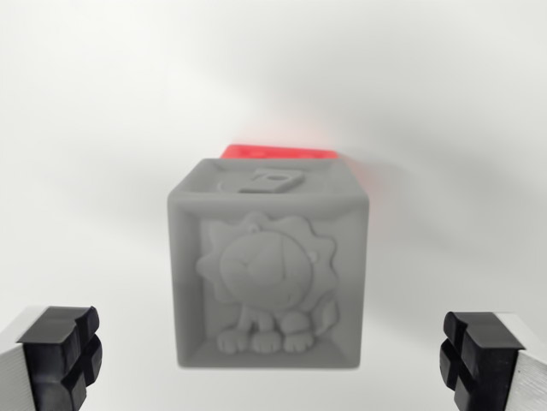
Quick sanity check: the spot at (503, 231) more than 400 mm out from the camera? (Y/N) N
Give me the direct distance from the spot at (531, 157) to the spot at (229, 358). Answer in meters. 0.179
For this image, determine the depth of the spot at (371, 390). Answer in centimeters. 25.5
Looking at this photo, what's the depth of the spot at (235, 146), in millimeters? 211
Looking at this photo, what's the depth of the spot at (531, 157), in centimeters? 21.6
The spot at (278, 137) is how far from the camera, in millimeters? 214
